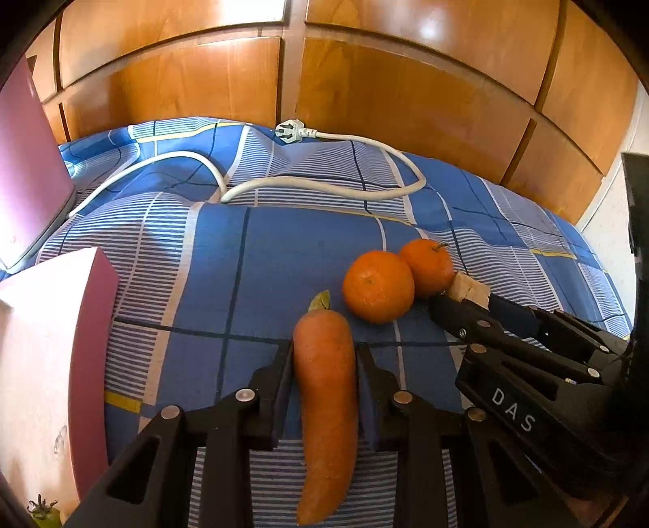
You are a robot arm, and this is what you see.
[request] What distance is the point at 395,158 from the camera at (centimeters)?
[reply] Approximately 24.2 cm.
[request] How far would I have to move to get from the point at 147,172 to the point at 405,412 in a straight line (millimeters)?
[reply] Approximately 294 mm.
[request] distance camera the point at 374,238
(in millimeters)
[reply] Approximately 174 mm.
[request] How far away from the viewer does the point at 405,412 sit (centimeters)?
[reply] Approximately 6.8 cm.
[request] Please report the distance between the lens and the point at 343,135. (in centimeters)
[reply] Approximately 25.0 cm.
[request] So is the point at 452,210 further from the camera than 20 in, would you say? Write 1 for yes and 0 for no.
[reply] 0
